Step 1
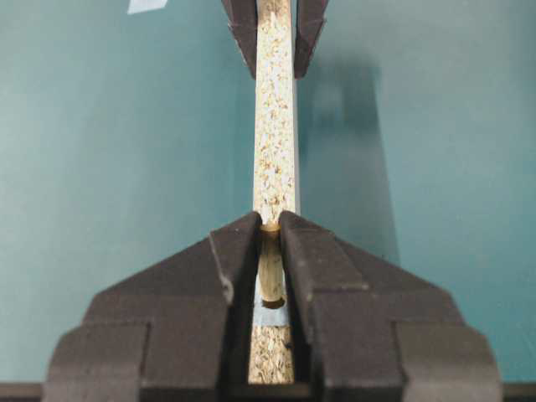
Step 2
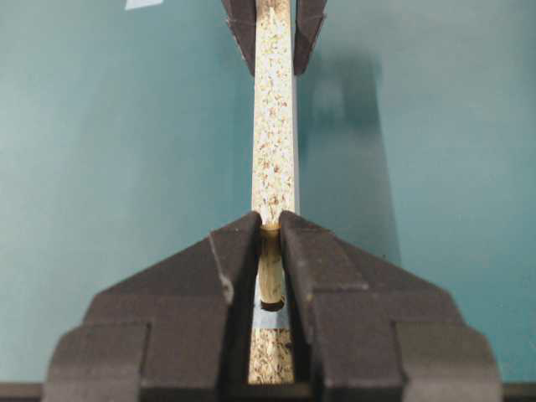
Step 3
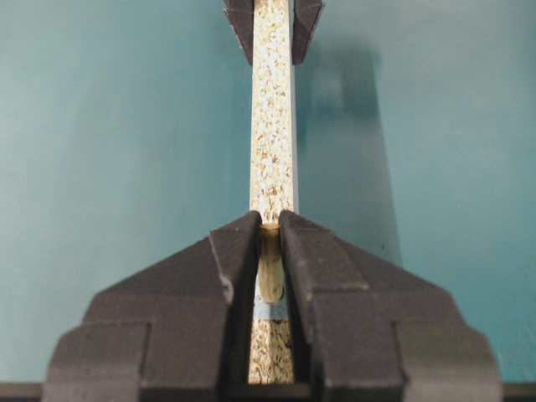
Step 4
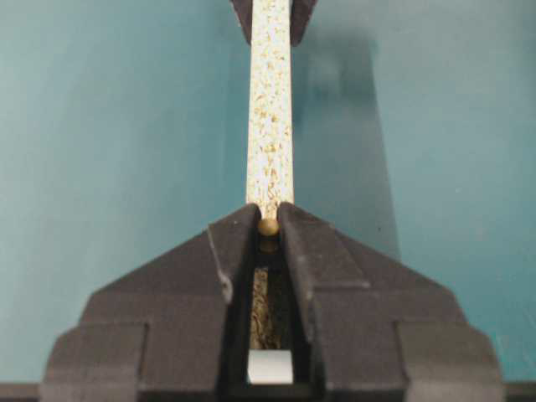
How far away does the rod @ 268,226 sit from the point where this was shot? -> roughly 6 in
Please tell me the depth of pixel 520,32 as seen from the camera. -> roughly 9 in
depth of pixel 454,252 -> roughly 7 in
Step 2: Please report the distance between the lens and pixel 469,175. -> roughly 10 in
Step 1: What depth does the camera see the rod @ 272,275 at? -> roughly 6 in
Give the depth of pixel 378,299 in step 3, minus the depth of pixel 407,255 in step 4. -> -4 in
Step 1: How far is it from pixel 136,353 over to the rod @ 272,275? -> roughly 4 in
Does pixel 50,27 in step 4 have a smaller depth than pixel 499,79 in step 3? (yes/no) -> yes
